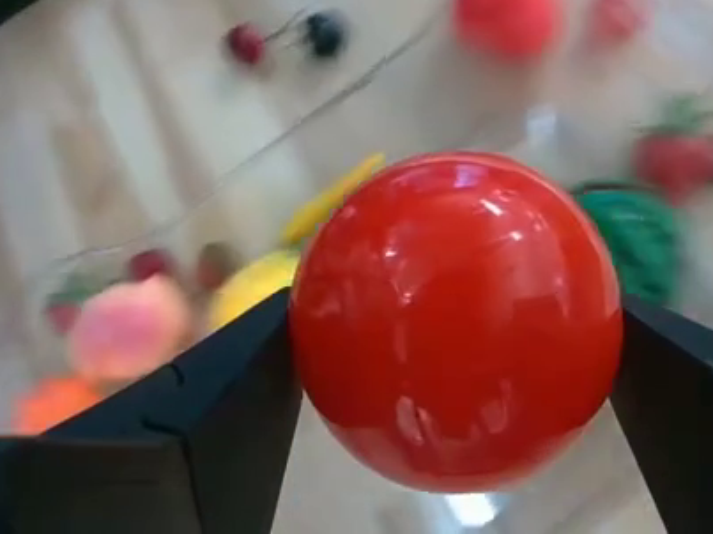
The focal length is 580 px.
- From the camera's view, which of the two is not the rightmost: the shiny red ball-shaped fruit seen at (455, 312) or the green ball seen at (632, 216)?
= the shiny red ball-shaped fruit
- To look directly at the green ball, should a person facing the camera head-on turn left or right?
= left
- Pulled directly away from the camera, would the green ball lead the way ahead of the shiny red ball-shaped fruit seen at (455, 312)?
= yes
